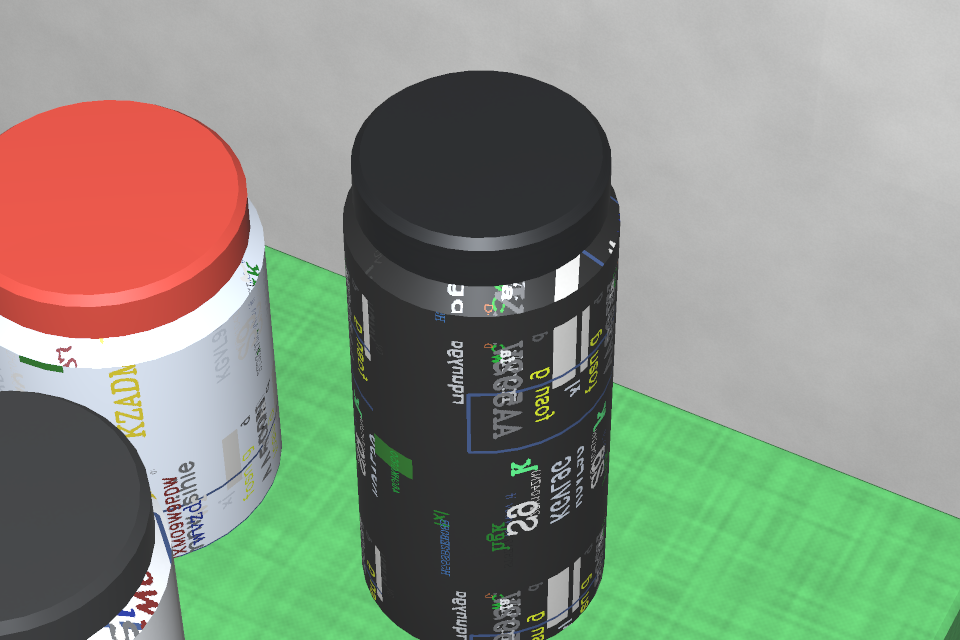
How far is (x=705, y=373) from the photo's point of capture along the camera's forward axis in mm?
1041

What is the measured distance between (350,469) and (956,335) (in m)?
0.300

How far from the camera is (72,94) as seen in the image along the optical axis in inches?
44.11

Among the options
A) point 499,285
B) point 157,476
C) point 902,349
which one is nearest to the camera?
point 499,285

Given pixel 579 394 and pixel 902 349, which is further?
pixel 902 349

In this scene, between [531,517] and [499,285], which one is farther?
[531,517]

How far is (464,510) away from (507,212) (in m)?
0.089

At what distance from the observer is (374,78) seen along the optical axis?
102.2 cm

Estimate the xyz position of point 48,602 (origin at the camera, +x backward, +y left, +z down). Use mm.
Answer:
(-556, 87, 57)

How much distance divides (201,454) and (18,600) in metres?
0.139

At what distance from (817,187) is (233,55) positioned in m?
0.242

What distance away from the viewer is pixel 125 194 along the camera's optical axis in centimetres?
66.8

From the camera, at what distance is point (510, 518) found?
65.4 centimetres

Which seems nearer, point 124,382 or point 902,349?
point 124,382

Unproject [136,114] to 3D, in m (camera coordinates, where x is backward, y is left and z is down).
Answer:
(-0.688, 0.086, -0.051)

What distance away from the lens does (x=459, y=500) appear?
64.9 centimetres

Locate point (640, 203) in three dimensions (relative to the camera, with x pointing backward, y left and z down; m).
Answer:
(-0.996, -0.058, -0.042)

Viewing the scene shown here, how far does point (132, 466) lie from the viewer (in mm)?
580

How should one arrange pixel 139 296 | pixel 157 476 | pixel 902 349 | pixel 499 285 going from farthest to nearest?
1. pixel 902 349
2. pixel 157 476
3. pixel 139 296
4. pixel 499 285

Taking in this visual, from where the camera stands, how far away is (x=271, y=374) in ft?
2.323

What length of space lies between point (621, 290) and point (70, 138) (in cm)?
38.5

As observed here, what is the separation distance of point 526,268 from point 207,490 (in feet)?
0.467

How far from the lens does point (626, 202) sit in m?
0.999
